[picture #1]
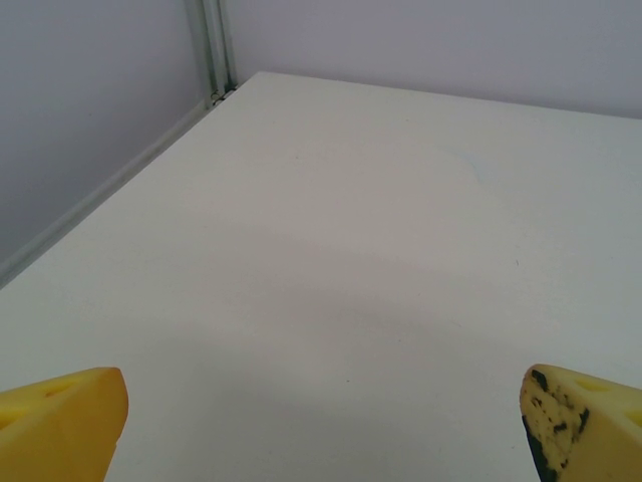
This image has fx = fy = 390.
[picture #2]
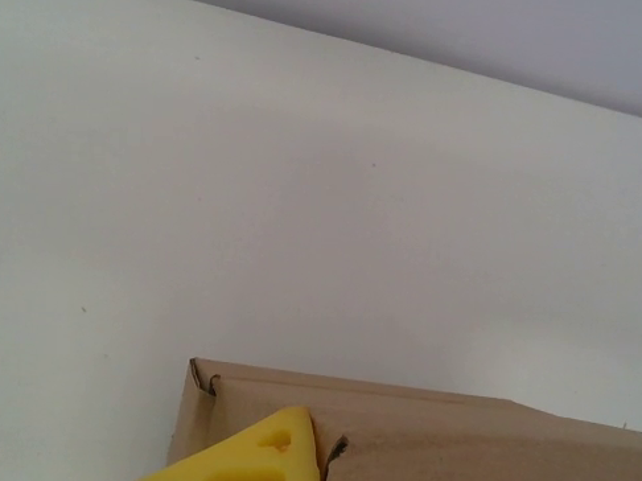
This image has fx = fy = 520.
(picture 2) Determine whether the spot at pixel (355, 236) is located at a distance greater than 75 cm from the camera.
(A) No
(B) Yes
A
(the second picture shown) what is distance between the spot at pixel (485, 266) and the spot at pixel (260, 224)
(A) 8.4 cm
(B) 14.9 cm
B
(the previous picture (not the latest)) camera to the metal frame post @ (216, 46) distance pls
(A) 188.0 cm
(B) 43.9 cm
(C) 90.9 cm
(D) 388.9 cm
B
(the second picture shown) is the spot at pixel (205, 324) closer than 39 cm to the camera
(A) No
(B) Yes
B
